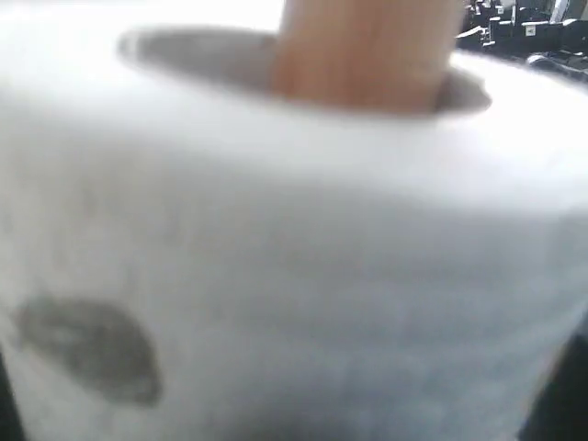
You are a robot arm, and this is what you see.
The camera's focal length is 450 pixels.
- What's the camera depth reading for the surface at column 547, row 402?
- about 8.4 cm
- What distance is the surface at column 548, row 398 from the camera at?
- about 8.3 cm
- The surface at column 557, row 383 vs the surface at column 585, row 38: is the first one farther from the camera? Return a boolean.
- false
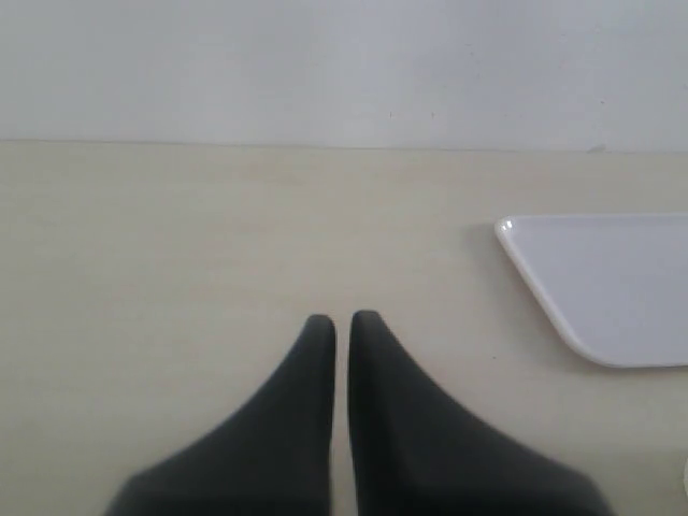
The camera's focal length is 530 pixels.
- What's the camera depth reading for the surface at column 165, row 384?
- about 33.9 cm
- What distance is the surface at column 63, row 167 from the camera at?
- about 60.3 cm
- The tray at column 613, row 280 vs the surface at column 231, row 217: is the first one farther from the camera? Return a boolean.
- false
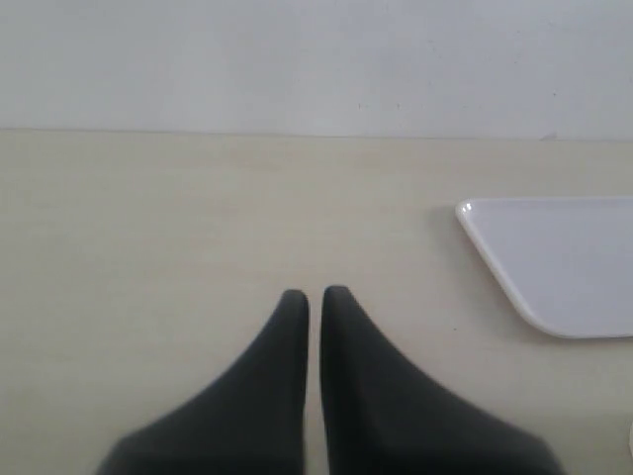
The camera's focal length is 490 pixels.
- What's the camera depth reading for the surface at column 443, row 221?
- about 49.7 cm
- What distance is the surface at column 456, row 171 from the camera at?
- about 59.6 cm
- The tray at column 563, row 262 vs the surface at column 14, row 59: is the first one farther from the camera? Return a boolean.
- false
